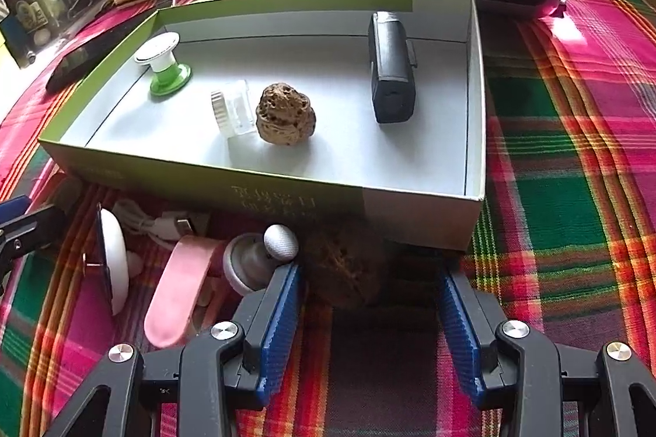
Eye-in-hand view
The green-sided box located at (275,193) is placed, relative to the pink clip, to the right in this shot.
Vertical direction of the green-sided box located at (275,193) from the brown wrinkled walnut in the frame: up
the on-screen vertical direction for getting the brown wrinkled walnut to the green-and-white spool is up
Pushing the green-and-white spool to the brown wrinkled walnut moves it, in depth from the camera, closer
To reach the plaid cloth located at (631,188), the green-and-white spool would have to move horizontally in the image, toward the right.
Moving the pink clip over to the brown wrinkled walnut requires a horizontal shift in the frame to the right.
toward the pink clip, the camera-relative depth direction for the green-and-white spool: closer
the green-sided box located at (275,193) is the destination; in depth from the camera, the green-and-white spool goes closer
